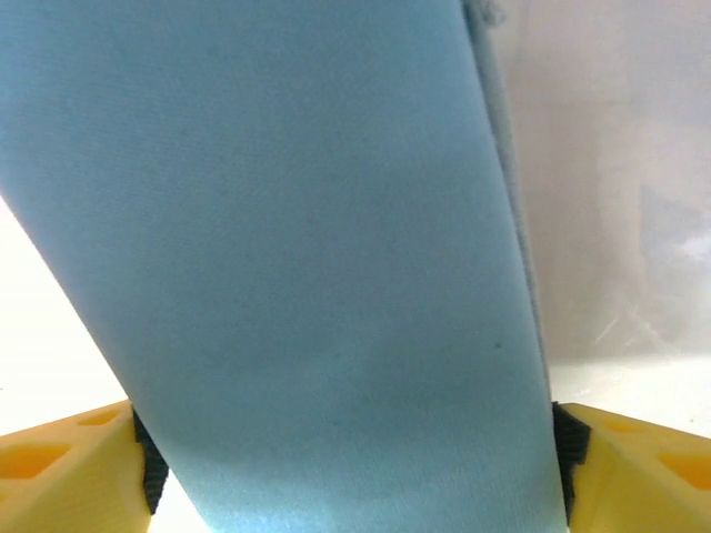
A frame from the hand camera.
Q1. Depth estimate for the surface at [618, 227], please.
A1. 9.0 cm.

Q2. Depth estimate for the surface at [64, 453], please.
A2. 7.0 cm.

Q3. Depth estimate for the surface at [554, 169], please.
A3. 8.6 cm.

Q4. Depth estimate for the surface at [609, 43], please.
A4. 7.7 cm.

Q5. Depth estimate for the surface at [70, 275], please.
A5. 6.7 cm.

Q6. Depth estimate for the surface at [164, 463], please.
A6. 8.6 cm.

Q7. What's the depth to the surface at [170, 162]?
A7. 6.1 cm.

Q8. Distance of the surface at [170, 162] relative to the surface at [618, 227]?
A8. 8.6 cm.

